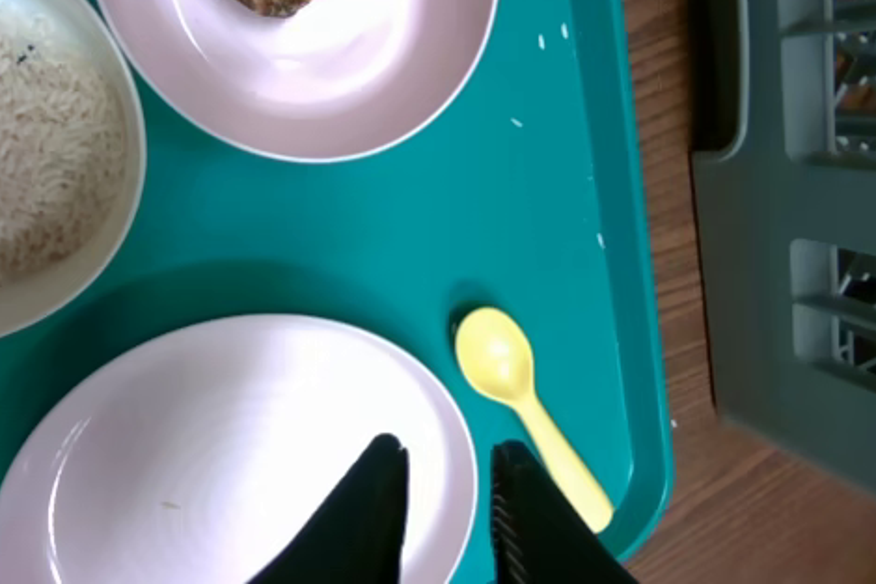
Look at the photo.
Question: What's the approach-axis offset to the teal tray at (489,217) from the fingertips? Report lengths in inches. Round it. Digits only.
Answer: 7

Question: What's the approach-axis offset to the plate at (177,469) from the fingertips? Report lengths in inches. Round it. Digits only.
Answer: 4

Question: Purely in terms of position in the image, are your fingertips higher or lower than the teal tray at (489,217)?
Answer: lower

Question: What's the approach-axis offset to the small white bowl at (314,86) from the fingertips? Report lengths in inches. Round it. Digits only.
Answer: 6

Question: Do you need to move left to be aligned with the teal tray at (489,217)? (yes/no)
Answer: no

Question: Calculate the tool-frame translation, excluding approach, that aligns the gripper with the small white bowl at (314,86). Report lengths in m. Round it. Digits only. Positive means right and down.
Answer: (-0.05, -0.03)

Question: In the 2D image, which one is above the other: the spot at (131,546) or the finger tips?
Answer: the finger tips

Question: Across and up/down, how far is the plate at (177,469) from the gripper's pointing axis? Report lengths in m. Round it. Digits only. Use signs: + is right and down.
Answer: (-0.11, 0.11)

